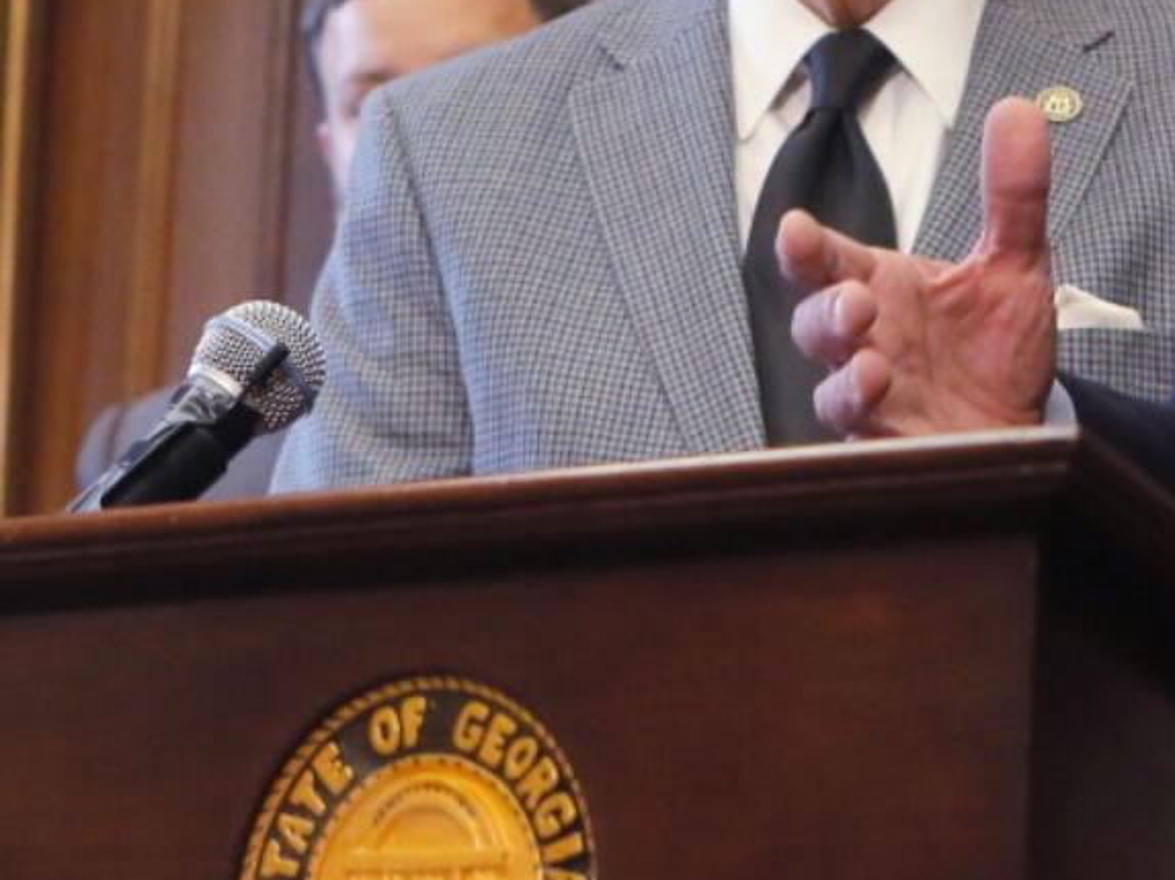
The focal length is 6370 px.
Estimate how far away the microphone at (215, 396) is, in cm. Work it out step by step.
Opposite edges: (271, 300), (113, 510)
Actual size parallel to the image plane ≈ 8.7 cm
Apparent size = √((271 - 113)² + (510 - 300)²) = 263 px
Depth = focal length · actual size / apparent size = 6370 · 8.7 / 263 = 210.7 cm
